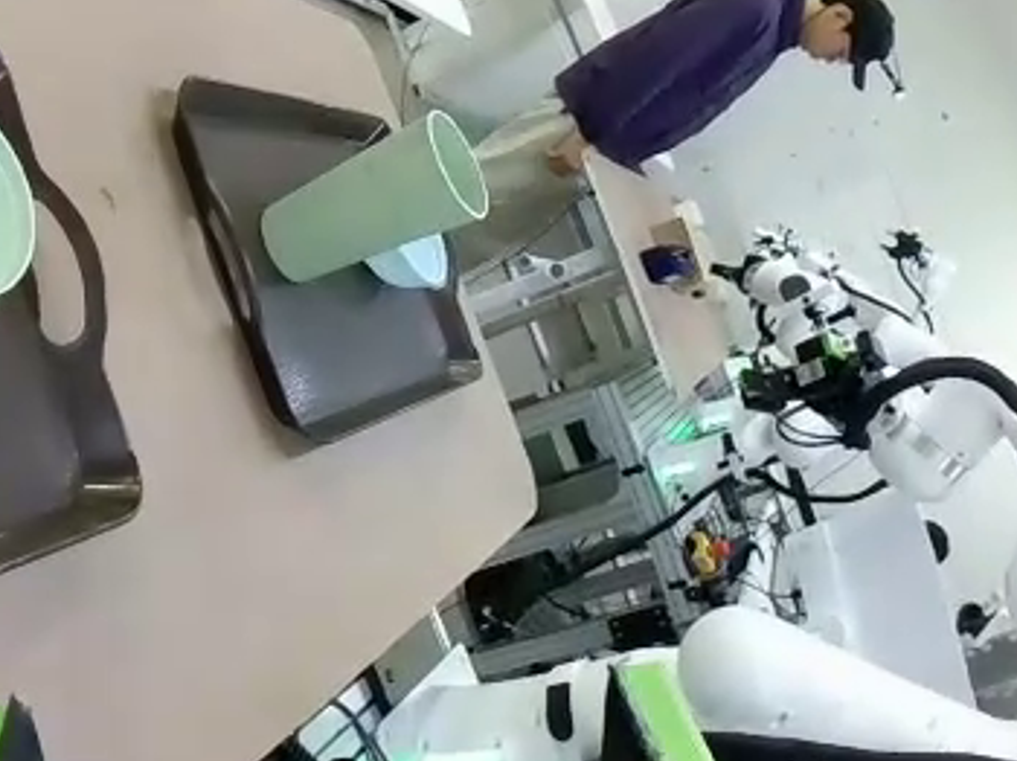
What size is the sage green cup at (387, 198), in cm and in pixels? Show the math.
Physical size ~ 17.2 cm
Opposite edges: (271, 257), (472, 157)
Apparent size = sqrt((472 - 271)**2 + (257 - 157)**2) = 225 px
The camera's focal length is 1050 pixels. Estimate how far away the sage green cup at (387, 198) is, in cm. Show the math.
Depth = focal length * physical size / apparent size = 1050 * 17.2 / 225 = 80.3 cm
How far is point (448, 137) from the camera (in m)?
0.795
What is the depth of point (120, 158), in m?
0.681
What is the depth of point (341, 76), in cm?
107.2
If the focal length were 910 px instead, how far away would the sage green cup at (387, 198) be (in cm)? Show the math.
Depth = focal length * physical size / apparent size = 910 * 17.2 / 225 = 69.6 cm
